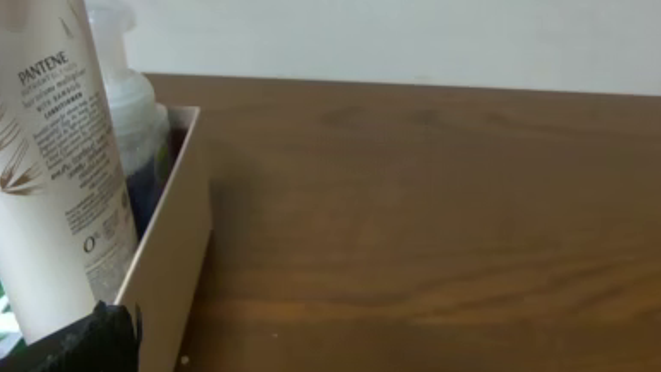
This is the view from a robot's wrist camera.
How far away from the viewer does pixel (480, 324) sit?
Pixel (480, 324) sits about 32.4cm away.

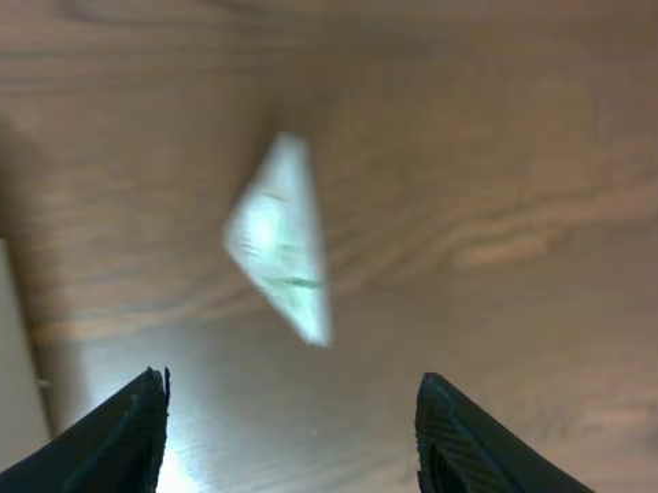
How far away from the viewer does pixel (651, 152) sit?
Pixel (651, 152) sits about 45.3cm away.

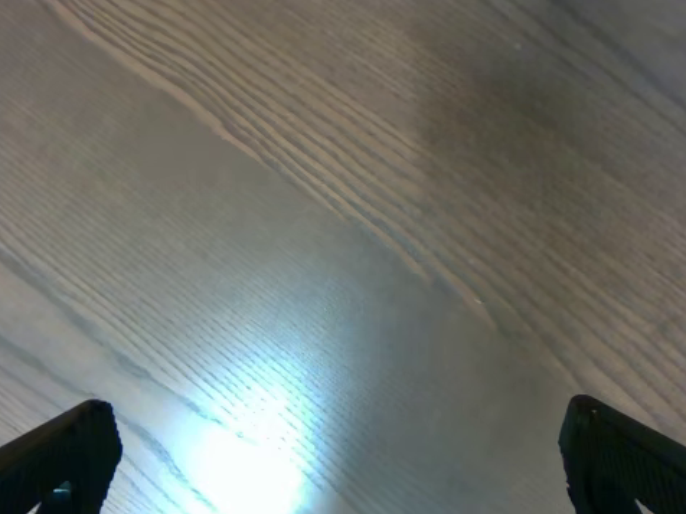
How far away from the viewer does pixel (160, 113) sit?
Pixel (160, 113) sits about 37.2cm away.

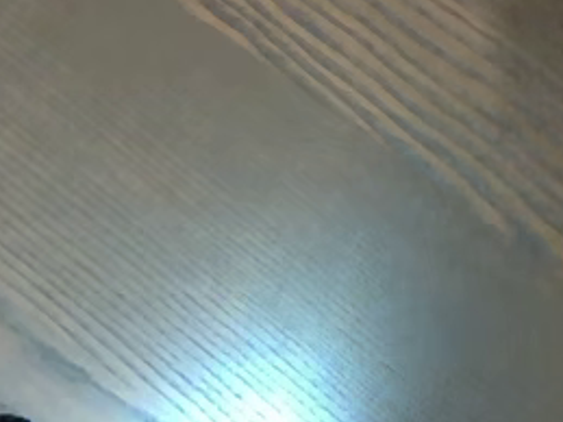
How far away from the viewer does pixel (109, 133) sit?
Pixel (109, 133) sits about 38.8cm away.

